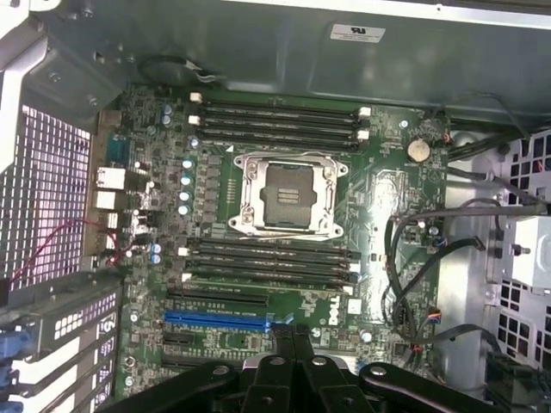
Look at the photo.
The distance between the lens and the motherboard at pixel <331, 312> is 30.8 cm.
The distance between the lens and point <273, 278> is 30.7 cm.
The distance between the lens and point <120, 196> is 29.2 cm.
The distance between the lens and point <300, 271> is 30.5 cm.
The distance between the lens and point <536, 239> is 22.6 cm.
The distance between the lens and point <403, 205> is 31.0 cm.
